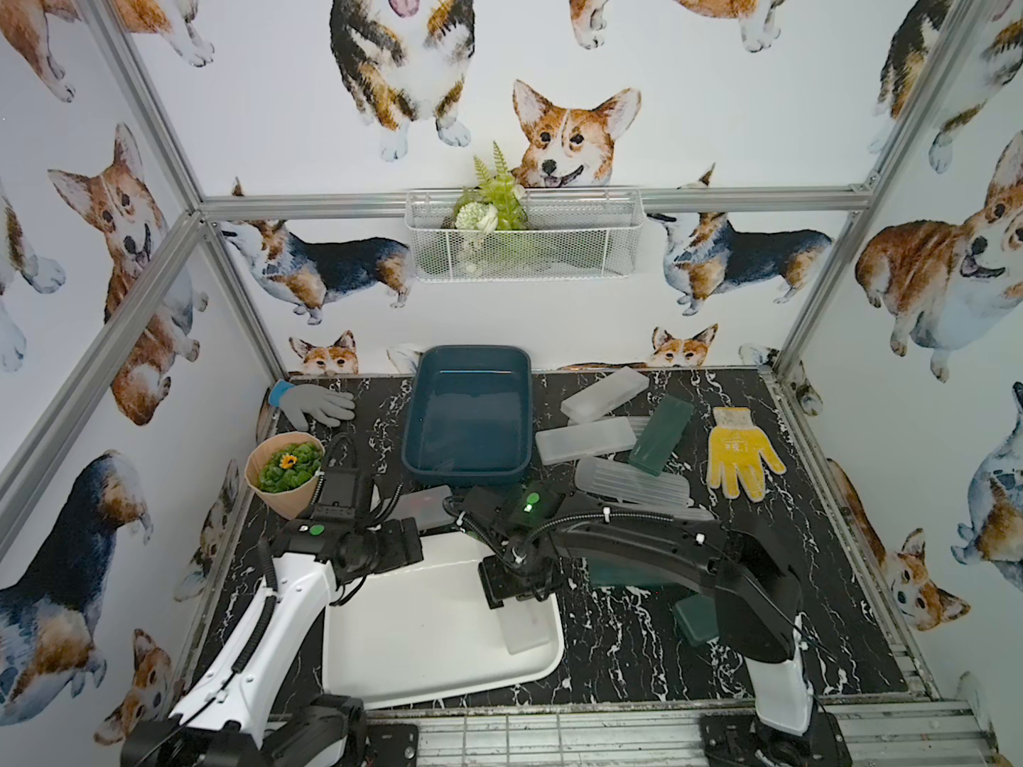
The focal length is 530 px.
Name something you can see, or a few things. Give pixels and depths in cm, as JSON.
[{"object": "beige pot with green plant", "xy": [276, 463], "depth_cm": 93.2}, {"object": "teal plastic storage box", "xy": [468, 414], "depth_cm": 115.9}, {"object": "grey work glove", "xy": [302, 402], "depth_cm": 118.5}, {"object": "clear pencil case", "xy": [589, 401], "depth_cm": 113.9}]
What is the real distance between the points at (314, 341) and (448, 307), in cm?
32.5
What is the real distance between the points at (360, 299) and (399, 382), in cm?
20.5
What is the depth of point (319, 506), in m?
0.644
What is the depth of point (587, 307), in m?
1.162
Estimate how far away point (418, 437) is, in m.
1.107
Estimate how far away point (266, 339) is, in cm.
116.8
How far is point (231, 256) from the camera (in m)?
1.022
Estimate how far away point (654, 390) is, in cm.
120.9
